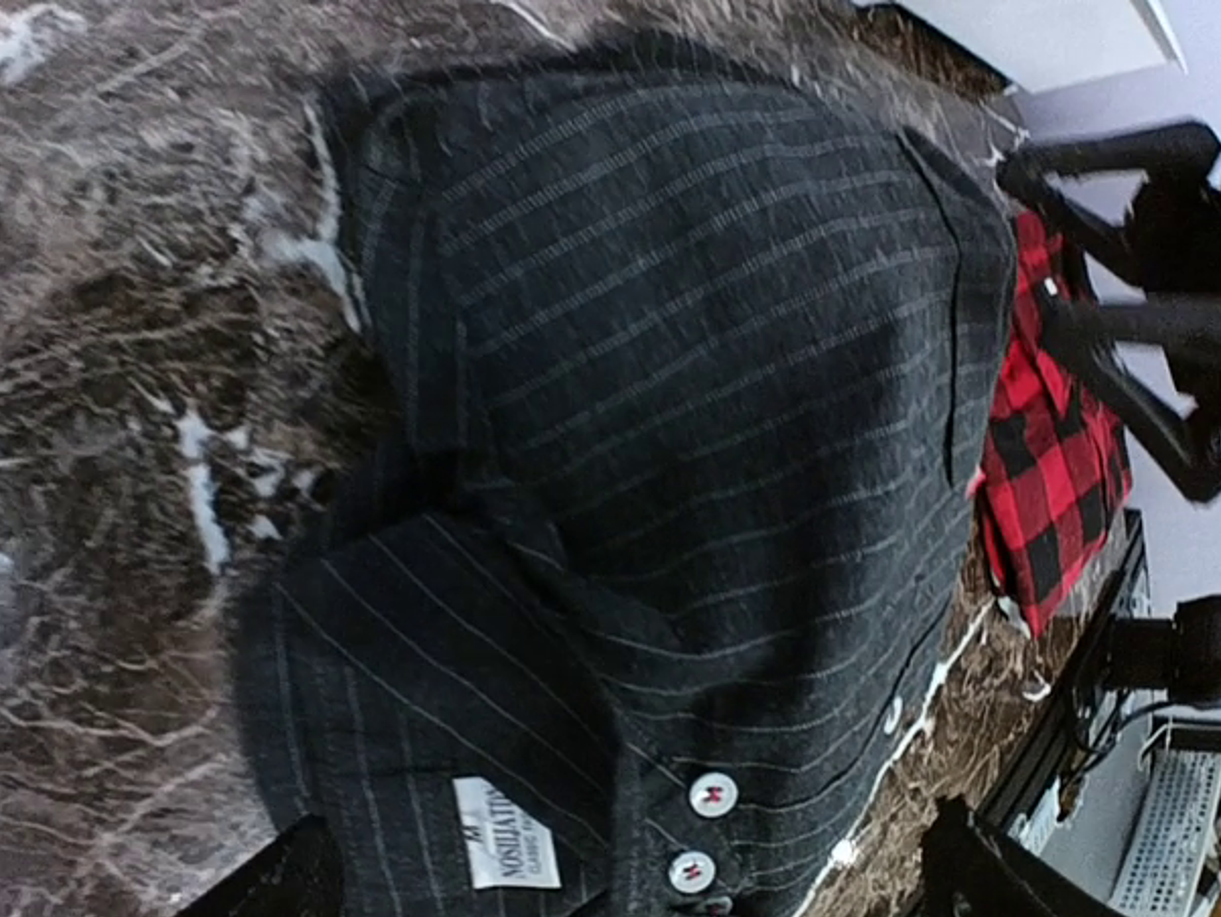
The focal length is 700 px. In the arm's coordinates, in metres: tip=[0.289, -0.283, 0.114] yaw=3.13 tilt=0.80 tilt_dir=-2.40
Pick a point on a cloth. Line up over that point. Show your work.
Cloth: at (684, 309)
Spot straight below the gripper: (444, 748)
Offset right in the image ≈ 0.034 m
Offset up in the image ≈ 0.095 m
Image right, in the arm's axes = (cos(yaw), sin(yaw)) = (cos(3.13), sin(3.13)) = (-1.000, 0.012)
Image up, in the arm's axes = (-sin(yaw), cos(yaw)) = (-0.012, -1.000)
Move = offset right * image right + offset up * image up = 0.034 * (-1.000, 0.012) + 0.095 * (-0.012, -1.000) = (-0.035, -0.095) m
Goal = tip + move = (0.289, -0.283) + (-0.035, -0.095) = (0.254, -0.378) m
Length of the move = sqrt((-0.035)^2 + (-0.095)^2) = 0.101 m
Lined up already (within 0.02 m)? 0.101 >= 0.02, so no
